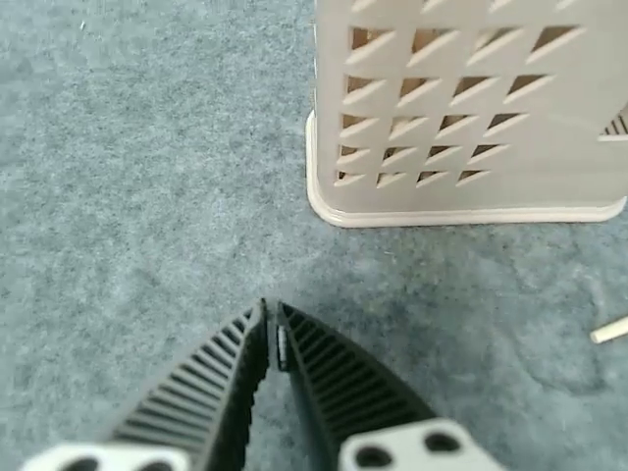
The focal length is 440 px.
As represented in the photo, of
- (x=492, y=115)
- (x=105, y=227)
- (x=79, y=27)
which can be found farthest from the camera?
(x=79, y=27)

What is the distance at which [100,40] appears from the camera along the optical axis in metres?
0.217

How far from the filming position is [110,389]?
15.3 centimetres

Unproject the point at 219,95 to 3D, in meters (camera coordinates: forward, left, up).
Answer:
(0.200, 0.042, 0.065)

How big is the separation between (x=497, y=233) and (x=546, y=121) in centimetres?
5.3

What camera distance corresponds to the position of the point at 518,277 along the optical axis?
0.161m

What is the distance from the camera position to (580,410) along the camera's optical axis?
145 mm

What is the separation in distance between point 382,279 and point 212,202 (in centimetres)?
7.4

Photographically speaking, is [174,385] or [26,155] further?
[26,155]

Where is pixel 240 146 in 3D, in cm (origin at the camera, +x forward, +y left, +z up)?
(18.9, 3.0, 4.0)

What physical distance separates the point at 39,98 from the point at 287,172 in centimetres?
12.2

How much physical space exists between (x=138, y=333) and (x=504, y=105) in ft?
0.458

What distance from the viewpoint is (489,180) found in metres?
0.152

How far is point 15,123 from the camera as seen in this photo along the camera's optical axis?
19.9cm

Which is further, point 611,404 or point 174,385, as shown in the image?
point 611,404

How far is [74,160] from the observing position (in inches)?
7.47

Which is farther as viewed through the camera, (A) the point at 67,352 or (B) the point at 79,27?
(B) the point at 79,27

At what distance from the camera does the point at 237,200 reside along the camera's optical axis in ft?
0.588

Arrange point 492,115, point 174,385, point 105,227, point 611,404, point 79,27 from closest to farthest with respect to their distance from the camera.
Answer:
point 174,385, point 492,115, point 611,404, point 105,227, point 79,27

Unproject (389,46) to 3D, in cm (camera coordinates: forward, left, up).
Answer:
(10.2, -1.8, 4.4)

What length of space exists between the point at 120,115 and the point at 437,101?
0.145 m

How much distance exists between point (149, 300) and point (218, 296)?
0.026m

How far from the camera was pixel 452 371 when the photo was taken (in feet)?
0.496
